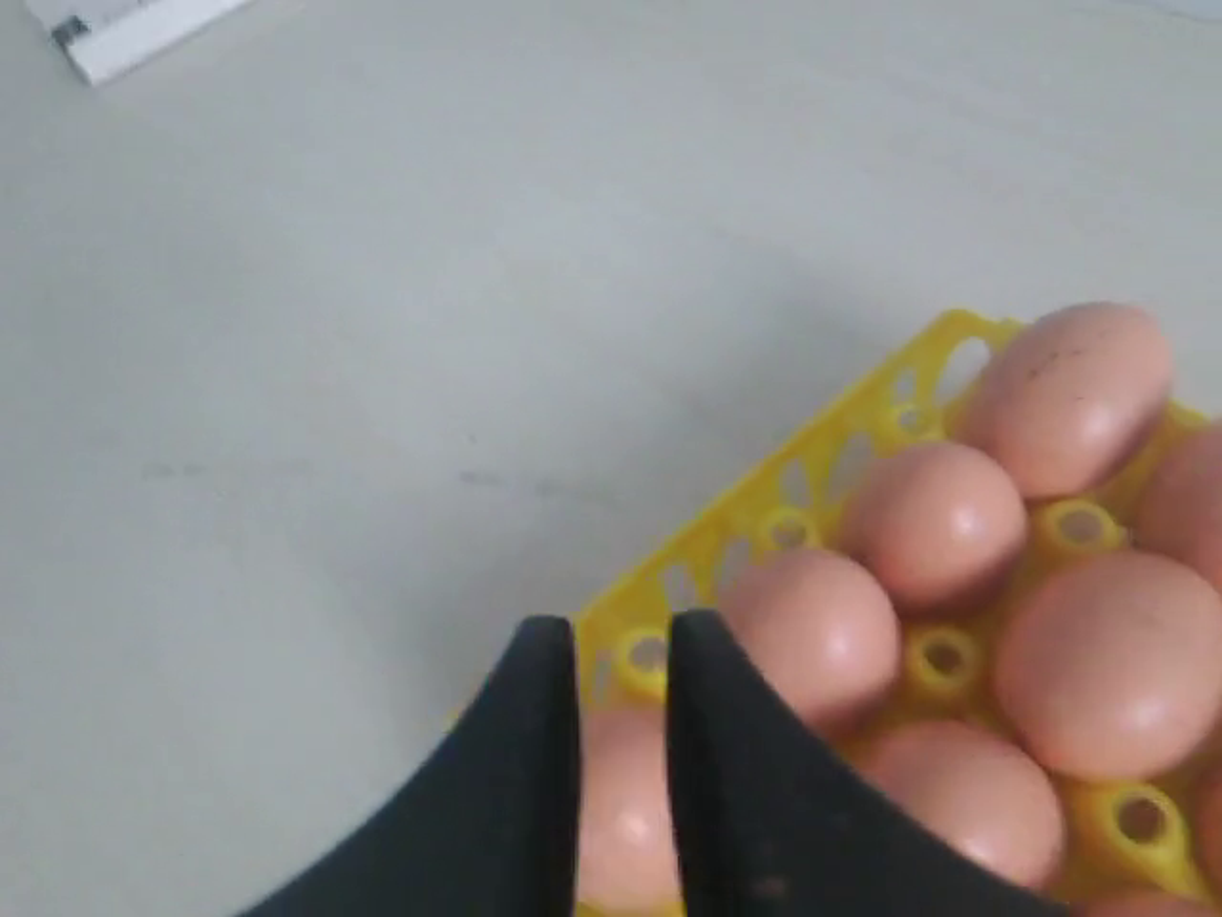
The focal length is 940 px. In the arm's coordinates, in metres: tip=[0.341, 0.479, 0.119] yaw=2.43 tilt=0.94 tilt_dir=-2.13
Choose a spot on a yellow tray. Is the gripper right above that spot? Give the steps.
Yellow tray: pixel (1131, 839)
Where the gripper would land: (717, 855)
Gap right in the picture ≈ 0.084 m
Gap up in the picture ≈ -0.005 m
Picture right, in the arm's axes = (cos(yaw), sin(yaw)) = (cos(2.43), sin(2.43)) = (-0.757, 0.653)
Picture up, in the arm's axes = (-sin(yaw), cos(yaw)) = (-0.653, -0.757)
Move = gap right × picture right + gap up × picture up = 0.084 × (-0.757, 0.653) + (-0.005) × (-0.653, -0.757) = (-0.060, 0.059) m
Target = tip + move = (0.341, 0.479) + (-0.060, 0.059) = (0.281, 0.538) m
Length of the move = √((-0.060)² + 0.059²) = 0.084 m
Lined up (within 0.02 m)? 0.084 ≥ 0.02, so no
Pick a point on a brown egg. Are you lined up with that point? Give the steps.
Brown egg: pixel (1110, 673)
Where the gripper would land: (717, 855)
Gap right in the picture ≈ 0.082 m
Gap up in the picture ≈ 0.020 m
Picture right, in the arm's axes = (cos(yaw), sin(yaw)) = (cos(2.43), sin(2.43)) = (-0.757, 0.653)
Picture up, in the arm's axes = (-sin(yaw), cos(yaw)) = (-0.653, -0.757)
Move = gap right × picture right + gap up × picture up = 0.082 × (-0.757, 0.653) + 0.020 × (-0.653, -0.757) = (-0.075, 0.038) m
Target = tip + move = (0.341, 0.479) + (-0.075, 0.038) = (0.266, 0.517) m
Length of the move = √((-0.075)² + 0.038²) = 0.084 m
Lined up (within 0.02 m)? 0.084 ≥ 0.02, so no
